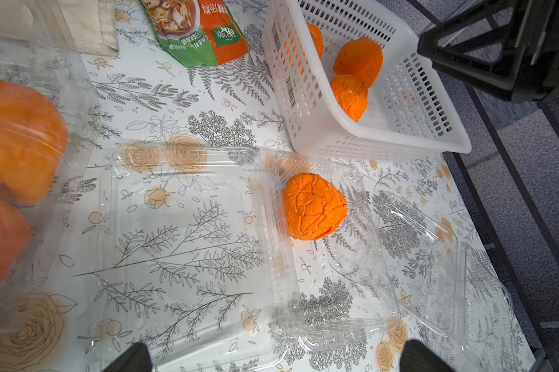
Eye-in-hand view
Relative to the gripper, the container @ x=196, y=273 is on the left.
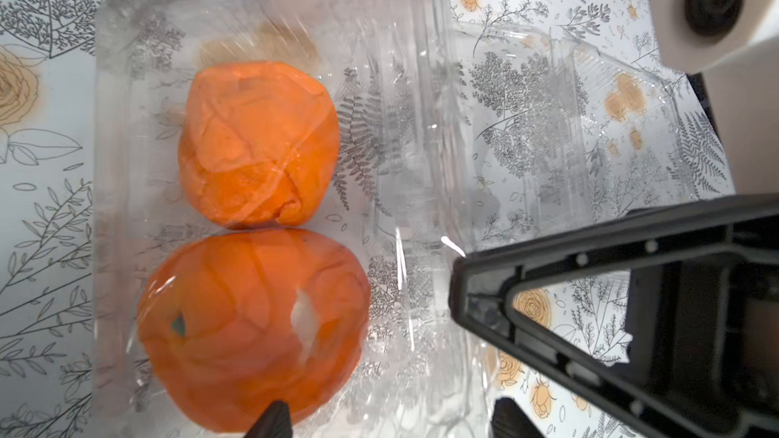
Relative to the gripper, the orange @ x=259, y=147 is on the left.
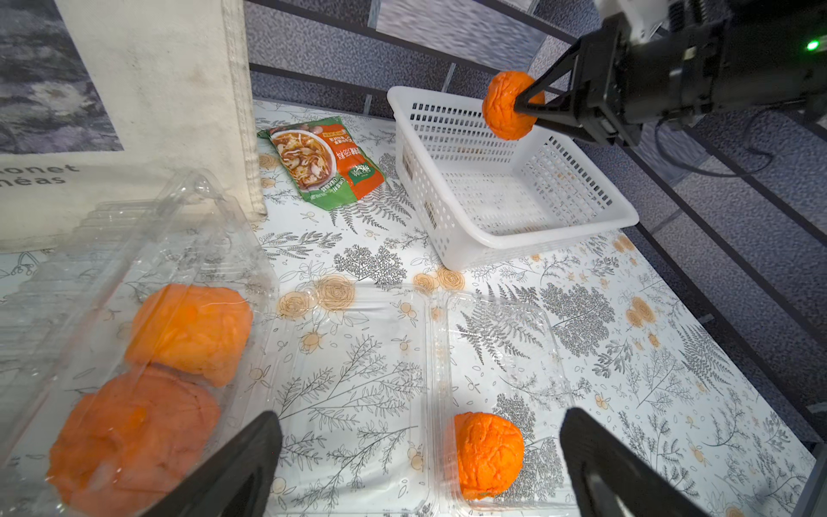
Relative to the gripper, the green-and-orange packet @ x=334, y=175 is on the left.
